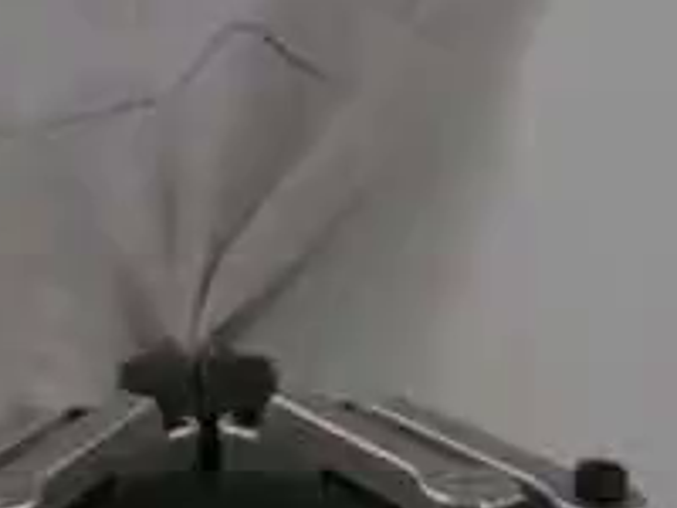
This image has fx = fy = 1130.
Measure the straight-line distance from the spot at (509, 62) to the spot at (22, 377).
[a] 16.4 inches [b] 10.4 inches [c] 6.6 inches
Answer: [c] 6.6 inches
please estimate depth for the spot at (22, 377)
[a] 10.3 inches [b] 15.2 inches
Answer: [a] 10.3 inches
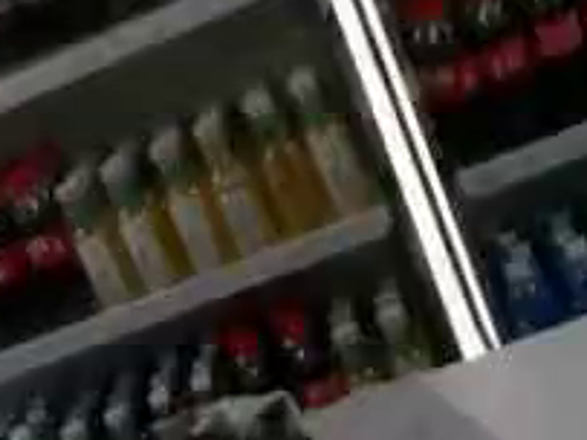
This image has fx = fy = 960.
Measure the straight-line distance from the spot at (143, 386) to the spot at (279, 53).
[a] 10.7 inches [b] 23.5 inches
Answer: [b] 23.5 inches
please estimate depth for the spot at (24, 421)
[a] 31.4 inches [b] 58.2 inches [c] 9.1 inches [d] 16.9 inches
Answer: [b] 58.2 inches
